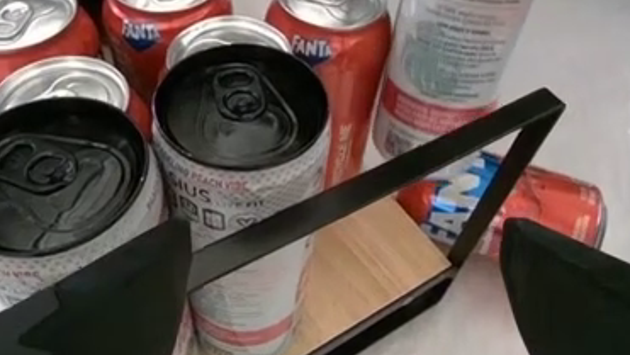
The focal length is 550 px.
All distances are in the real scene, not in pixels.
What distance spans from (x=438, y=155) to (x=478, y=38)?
2.79 inches

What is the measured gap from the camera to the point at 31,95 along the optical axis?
0.21 meters

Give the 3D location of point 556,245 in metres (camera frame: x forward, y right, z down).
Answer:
(0.092, 0.039, 0.011)

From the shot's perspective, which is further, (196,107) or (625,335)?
(196,107)

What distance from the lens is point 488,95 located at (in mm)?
255

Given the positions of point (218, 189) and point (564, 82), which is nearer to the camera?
point (218, 189)

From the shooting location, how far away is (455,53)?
0.776ft

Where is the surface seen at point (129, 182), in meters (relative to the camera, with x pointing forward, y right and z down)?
(0.146, -0.050, 0.001)

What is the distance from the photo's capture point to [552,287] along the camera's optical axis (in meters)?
0.09

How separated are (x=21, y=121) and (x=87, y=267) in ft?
0.30

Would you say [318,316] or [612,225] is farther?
[612,225]

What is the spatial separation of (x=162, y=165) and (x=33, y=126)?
3.8 cm

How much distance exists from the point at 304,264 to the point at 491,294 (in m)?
0.19

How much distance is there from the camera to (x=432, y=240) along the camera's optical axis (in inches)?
13.83

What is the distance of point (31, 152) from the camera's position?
0.15 m

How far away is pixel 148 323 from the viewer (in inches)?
3.32

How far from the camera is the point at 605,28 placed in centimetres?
55.3
